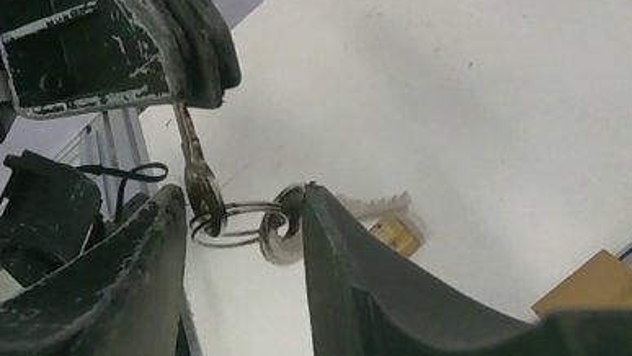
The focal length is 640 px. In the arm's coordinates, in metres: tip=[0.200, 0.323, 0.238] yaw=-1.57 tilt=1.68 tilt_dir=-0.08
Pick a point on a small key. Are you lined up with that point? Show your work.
Small key: pixel (200, 180)
Where the gripper would land, going straight down: (244, 198)
Error right in the picture ≈ -0.003 m
Error up in the picture ≈ -0.001 m
Picture right, in the arm's axes = (cos(yaw), sin(yaw)) = (cos(-1.57), sin(-1.57)) = (0.001, -1.000)
Picture up, in the arm's axes = (-sin(yaw), cos(yaw)) = (1.000, 0.001)
Move = error right × picture right + error up × picture up = -0.003 × (0.001, -1.000) + (-0.001) × (1.000, 0.001) = (-0.001, 0.003) m
Goal = tip + move = (0.200, 0.323) + (-0.001, 0.003) = (0.199, 0.326) m
Length of the move = √((-0.001)² + 0.003²) = 0.003 m
Lined up (within 0.02 m)? 0.003 < 0.02, so yes
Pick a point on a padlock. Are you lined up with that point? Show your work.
Padlock: pixel (601, 283)
Where the gripper would land, going straight down: (244, 198)
Error right in the picture ≈ 0.043 m
Error up in the picture ≈ 0.066 m (as if seen from straight overhead; perspective puts the point's pixel below the landing spot)
Picture right, in the arm's axes = (cos(yaw), sin(yaw)) = (cos(-1.57), sin(-1.57)) = (0.001, -1.000)
Picture up, in the arm's axes = (-sin(yaw), cos(yaw)) = (1.000, 0.001)
Move = error right × picture right + error up × picture up = 0.043 × (0.001, -1.000) + 0.066 × (1.000, 0.001) = (0.066, -0.043) m
Goal = tip + move = (0.200, 0.323) + (0.066, -0.043) = (0.266, 0.280) m
Length of the move = √(0.066² + (-0.043)²) = 0.079 m
Lined up (within 0.02 m)? 0.079 ≥ 0.02, so no
